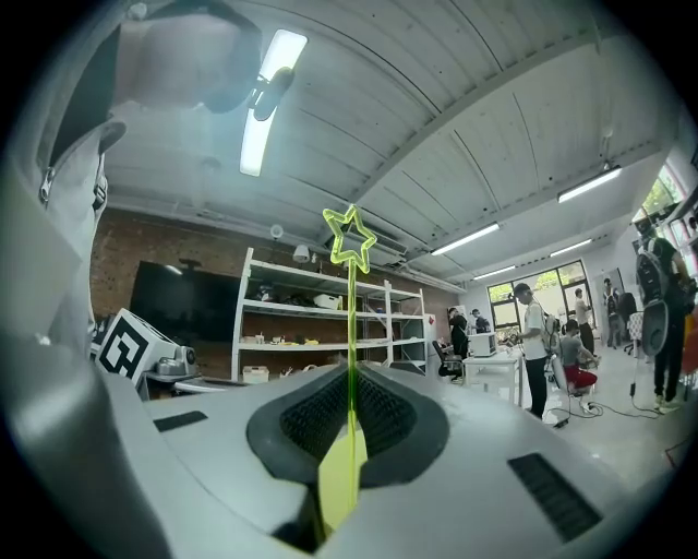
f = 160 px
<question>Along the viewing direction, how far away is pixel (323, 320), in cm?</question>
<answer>270.9</answer>
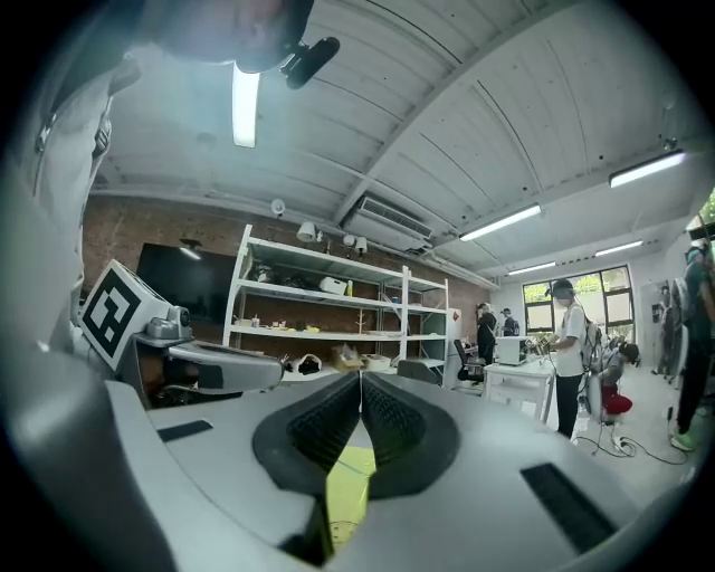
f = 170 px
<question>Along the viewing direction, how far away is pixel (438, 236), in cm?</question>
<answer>328.7</answer>
